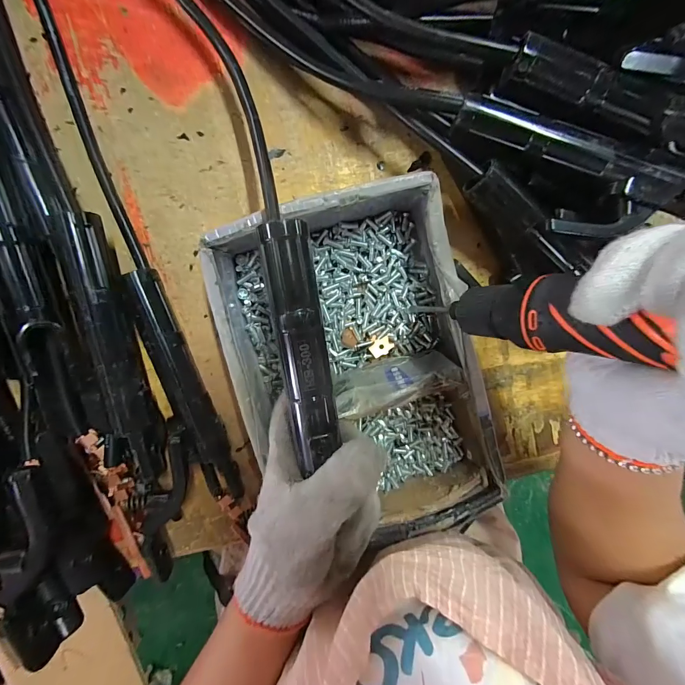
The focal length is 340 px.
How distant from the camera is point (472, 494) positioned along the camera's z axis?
10.40 inches

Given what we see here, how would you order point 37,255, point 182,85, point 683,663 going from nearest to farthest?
point 683,663 → point 37,255 → point 182,85

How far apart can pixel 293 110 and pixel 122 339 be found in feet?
0.72

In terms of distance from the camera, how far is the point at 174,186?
0.27 m

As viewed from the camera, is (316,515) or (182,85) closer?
(316,515)

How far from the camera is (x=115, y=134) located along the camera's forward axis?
0.26 m

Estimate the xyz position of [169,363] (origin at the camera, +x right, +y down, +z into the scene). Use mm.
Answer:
(-129, 16, 252)

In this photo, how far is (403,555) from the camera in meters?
0.20

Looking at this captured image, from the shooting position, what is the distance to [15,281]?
0.22m

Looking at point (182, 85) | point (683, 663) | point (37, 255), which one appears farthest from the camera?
point (182, 85)

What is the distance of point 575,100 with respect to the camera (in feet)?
0.73

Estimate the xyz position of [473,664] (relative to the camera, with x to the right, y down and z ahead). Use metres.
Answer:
(0.070, 0.172, 0.179)

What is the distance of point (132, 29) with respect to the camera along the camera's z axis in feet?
0.83

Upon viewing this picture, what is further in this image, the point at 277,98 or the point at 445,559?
the point at 277,98

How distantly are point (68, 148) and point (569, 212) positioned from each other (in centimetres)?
38.1

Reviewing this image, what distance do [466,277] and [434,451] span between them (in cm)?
15.4

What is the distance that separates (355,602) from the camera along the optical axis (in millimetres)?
185

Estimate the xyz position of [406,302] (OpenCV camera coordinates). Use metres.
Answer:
(0.054, -0.034, 0.285)

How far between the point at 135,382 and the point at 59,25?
267mm

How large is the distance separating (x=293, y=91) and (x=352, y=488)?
0.975ft

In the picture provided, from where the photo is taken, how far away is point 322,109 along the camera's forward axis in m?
0.27

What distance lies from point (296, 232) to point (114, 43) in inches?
8.92
